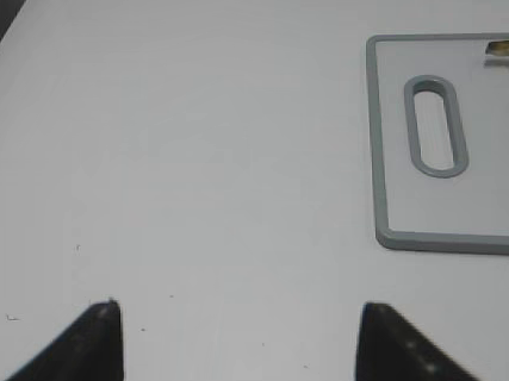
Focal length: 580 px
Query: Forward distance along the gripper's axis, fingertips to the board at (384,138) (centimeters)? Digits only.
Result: 34.0
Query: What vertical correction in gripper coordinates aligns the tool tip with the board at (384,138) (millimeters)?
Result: down 51
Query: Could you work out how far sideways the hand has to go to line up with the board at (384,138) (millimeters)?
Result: right 118
